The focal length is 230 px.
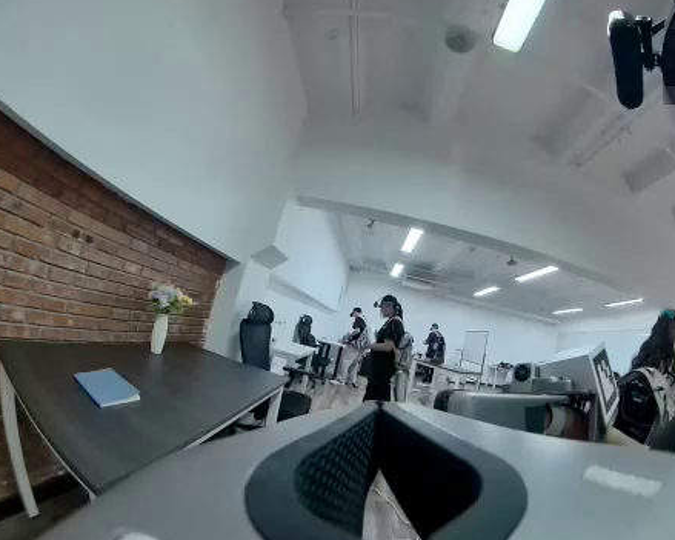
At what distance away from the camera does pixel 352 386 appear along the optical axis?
4.19 metres

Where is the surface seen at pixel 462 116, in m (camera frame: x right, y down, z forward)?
(1.205, -1.628, 1.973)

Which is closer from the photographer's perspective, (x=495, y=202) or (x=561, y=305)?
(x=495, y=202)

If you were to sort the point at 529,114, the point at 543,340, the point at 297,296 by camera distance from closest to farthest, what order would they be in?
1. the point at 529,114
2. the point at 297,296
3. the point at 543,340

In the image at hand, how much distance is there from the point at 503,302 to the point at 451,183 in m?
4.46

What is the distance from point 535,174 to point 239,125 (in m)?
2.65

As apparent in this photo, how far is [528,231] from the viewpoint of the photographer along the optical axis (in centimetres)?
165.5

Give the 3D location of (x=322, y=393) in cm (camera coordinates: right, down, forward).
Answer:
(-29.8, 198.9, 348.5)

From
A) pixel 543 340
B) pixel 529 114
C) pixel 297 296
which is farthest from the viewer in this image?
pixel 543 340

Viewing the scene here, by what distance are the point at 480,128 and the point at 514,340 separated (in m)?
5.02

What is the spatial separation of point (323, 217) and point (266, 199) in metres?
1.75

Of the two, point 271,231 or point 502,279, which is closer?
point 271,231

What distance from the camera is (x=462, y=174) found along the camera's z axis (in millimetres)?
1880

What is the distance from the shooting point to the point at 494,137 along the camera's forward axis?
196.7 centimetres

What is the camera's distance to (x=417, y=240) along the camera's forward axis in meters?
4.01

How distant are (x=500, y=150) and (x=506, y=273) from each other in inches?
127.52

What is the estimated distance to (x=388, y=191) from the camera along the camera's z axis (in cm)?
191.1

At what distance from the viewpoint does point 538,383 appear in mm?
146

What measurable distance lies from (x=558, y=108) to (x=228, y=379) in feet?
10.83

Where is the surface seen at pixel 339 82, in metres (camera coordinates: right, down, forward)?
(-0.043, -1.728, 1.875)

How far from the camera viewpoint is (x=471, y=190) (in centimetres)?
182.6

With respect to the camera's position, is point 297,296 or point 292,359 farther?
point 297,296

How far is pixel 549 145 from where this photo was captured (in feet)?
5.75
